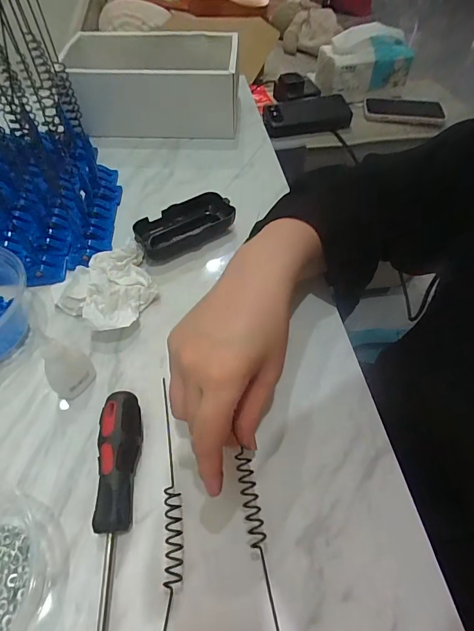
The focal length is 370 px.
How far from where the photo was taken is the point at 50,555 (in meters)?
0.25

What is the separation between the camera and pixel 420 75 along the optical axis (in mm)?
674

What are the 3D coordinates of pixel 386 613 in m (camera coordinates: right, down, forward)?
(0.093, 0.186, 0.233)

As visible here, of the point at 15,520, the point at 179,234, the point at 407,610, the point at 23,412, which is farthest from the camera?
the point at 179,234

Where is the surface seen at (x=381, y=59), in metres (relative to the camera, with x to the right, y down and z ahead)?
(0.252, -0.447, 0.653)

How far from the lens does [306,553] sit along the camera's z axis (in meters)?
0.25

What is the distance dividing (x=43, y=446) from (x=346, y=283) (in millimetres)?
328

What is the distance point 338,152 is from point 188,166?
1.016 feet

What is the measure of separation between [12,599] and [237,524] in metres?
0.15

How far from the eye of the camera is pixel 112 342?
0.35 meters

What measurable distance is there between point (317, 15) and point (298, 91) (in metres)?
0.63

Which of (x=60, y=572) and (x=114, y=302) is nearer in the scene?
(x=60, y=572)

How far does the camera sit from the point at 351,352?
342 mm

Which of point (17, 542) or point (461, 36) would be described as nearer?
point (17, 542)

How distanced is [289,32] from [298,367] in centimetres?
111.6

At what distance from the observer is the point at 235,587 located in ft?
0.79

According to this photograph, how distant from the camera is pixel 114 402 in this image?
0.923ft

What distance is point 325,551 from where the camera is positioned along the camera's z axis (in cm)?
25.3

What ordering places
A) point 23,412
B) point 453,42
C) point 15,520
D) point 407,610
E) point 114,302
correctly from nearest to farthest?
point 407,610 → point 15,520 → point 23,412 → point 114,302 → point 453,42

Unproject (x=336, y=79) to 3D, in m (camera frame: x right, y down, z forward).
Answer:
(0.179, -0.424, 0.671)

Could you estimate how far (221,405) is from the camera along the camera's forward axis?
0.730ft

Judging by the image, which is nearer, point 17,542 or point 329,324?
point 17,542

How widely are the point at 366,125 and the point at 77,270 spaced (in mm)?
569
